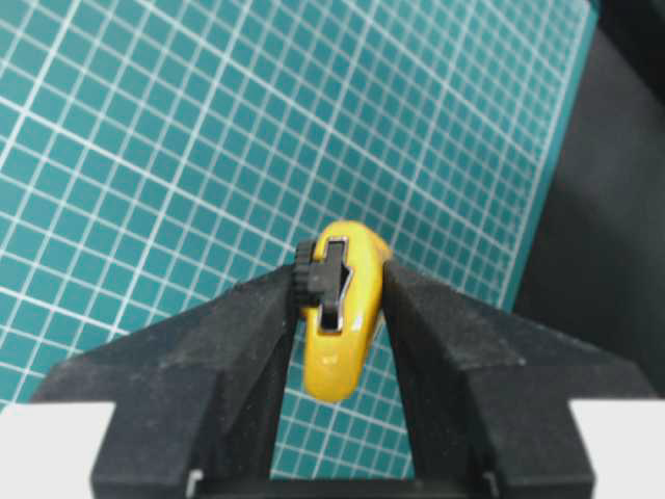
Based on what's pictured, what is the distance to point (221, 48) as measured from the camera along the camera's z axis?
0.226 metres

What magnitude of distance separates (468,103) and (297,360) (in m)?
0.139

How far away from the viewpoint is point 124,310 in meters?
0.213

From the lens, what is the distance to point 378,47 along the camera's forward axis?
0.267 meters

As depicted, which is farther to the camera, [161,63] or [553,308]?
[553,308]

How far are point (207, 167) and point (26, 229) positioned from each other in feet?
0.199

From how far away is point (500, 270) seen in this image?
1.061 ft

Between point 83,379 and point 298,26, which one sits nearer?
point 83,379

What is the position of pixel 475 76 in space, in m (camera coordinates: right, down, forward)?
(0.066, -0.082, 0.302)

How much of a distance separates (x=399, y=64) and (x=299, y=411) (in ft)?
0.471

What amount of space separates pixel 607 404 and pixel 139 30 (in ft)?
0.596

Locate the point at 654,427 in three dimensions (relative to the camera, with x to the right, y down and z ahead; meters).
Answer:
(0.037, 0.019, 0.077)

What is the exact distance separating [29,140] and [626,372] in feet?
0.558

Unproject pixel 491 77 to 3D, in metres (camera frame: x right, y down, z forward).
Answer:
(0.075, -0.083, 0.309)

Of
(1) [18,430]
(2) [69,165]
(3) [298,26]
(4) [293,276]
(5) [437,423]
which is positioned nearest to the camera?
(1) [18,430]

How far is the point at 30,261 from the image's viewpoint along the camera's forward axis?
0.195m

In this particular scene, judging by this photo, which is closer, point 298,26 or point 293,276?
point 293,276

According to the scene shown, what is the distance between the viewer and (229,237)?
9.20 inches

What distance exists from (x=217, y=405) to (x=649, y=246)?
0.386m

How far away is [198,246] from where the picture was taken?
0.745 feet

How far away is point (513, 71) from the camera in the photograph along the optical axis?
1.042 ft

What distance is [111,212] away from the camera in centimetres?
20.8

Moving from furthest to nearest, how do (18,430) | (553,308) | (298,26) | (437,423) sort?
1. (553,308)
2. (298,26)
3. (437,423)
4. (18,430)
